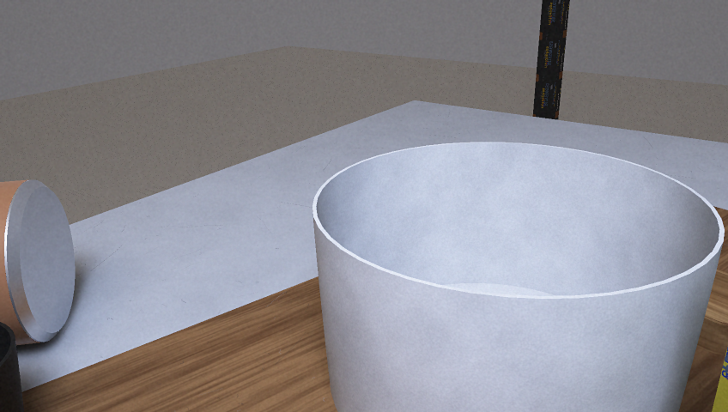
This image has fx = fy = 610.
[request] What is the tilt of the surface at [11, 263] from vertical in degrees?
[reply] 18
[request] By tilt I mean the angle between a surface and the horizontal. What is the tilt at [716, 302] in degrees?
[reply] 0
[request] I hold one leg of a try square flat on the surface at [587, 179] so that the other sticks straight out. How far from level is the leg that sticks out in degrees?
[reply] 1
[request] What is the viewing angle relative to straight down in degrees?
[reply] 67
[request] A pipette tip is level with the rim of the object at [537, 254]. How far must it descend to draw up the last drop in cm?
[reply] 8.6
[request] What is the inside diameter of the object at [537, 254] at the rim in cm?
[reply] 16.1
